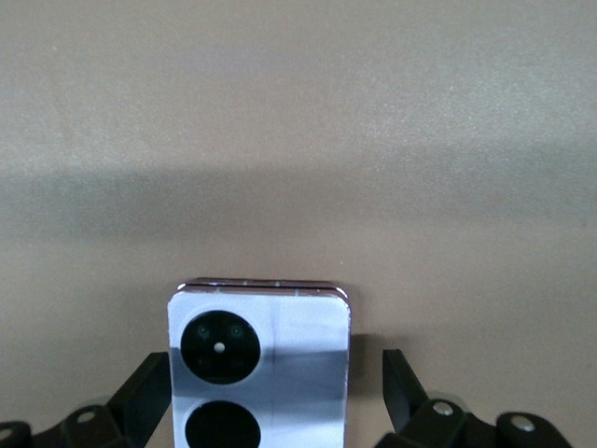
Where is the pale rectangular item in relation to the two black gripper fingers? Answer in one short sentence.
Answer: It is between the two black gripper fingers.
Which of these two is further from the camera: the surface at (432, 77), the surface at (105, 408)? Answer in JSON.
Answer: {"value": "surface at (432, 77)"}
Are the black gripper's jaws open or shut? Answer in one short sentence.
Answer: The gripper's jaws are open.
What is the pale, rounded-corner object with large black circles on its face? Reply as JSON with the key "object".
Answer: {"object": "phone"}
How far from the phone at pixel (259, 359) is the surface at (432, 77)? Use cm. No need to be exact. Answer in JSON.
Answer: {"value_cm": 13}
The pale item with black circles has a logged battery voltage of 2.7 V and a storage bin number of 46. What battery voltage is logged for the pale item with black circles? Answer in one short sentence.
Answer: Its logged battery voltage is 2.7 V.
